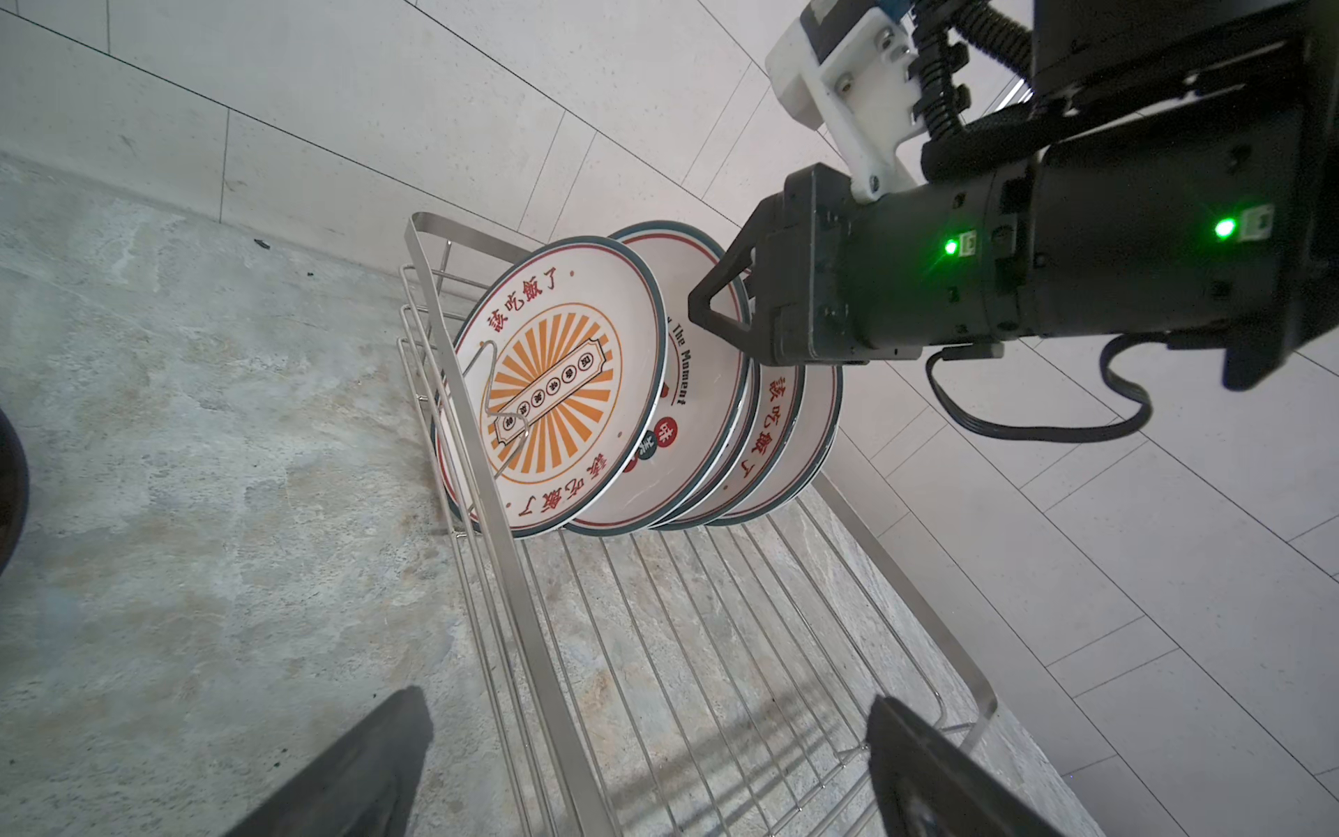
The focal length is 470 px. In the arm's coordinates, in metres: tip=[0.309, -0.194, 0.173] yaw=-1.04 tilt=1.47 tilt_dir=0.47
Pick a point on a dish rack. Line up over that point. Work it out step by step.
Dish rack: pixel (690, 660)
Where the gripper would land: below the image
Error right in the image ≈ 0.140 m
Error up in the image ≈ 0.150 m
Image right, in the arm's axes = (cos(yaw), sin(yaw)) = (cos(-1.04), sin(-1.04)) = (0.506, -0.862)
Image up, in the arm's axes = (-sin(yaw), cos(yaw)) = (0.862, 0.506)
Move = error right × image right + error up × image up = 0.140 × (0.506, -0.862) + 0.150 × (0.862, 0.506) = (0.200, -0.045) m
Target = tip + move = (0.309, -0.194) + (0.200, -0.045) = (0.509, -0.239) m
Length of the move = √(0.200² + (-0.045)²) = 0.205 m
Lined up already (within 0.02 m)? 0.205 ≥ 0.02, so no
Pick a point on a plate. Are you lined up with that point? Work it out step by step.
Plate: pixel (699, 405)
Where the gripper would land: below the image
Error right in the image ≈ 0.048 m
Error up in the image ≈ 0.186 m
Image right, in the arm's axes = (cos(yaw), sin(yaw)) = (cos(-1.04), sin(-1.04)) = (0.506, -0.862)
Image up, in the arm's axes = (-sin(yaw), cos(yaw)) = (0.862, 0.506)
Move = error right × image right + error up × image up = 0.048 × (0.506, -0.862) + 0.186 × (0.862, 0.506) = (0.185, 0.053) m
Target = tip + move = (0.309, -0.194) + (0.185, 0.053) = (0.494, -0.141) m
Length of the move = √(0.185² + 0.053²) = 0.192 m
Lined up (within 0.02 m)? 0.192 ≥ 0.02, so no
